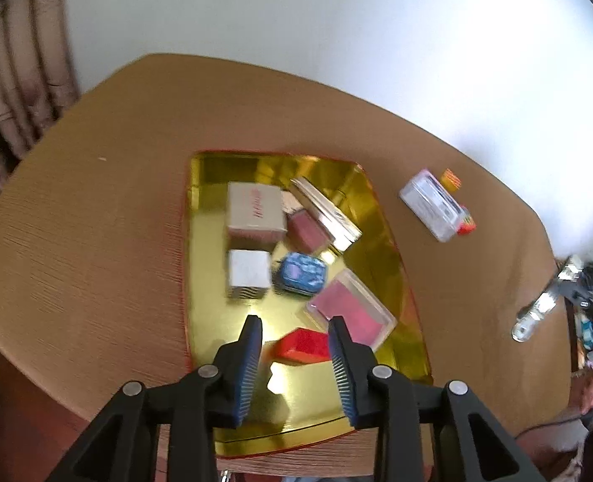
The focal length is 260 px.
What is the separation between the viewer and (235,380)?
0.244 feet

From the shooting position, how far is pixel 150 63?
38.4 centimetres

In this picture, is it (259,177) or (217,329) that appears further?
(259,177)

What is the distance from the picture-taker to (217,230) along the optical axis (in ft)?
0.831

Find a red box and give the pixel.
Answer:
(303,345)

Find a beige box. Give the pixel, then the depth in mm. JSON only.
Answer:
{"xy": [255, 211], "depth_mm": 213}

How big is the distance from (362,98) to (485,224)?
358 millimetres

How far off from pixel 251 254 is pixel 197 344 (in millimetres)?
93

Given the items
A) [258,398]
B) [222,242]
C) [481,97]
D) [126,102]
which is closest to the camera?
[258,398]

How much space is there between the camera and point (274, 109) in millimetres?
377

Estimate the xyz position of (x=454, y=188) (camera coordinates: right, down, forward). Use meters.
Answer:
(0.260, -0.089, 0.366)

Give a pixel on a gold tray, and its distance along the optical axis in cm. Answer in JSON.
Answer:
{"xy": [366, 199], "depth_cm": 27.7}

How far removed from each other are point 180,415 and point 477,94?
645 millimetres

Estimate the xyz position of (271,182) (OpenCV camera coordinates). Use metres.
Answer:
(-0.028, -0.064, 0.280)

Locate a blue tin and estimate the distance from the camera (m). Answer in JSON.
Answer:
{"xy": [301, 274], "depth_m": 0.220}

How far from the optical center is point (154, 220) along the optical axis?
0.248 meters

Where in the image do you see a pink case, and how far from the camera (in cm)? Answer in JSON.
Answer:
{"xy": [351, 310], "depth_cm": 22.3}

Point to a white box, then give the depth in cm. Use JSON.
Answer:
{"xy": [248, 272], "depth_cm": 19.9}

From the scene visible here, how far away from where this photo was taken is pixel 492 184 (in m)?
0.492

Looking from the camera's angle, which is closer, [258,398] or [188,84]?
[258,398]

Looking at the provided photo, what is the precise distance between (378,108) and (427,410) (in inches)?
21.30

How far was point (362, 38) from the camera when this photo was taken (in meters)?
0.370

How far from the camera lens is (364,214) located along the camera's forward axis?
279 millimetres
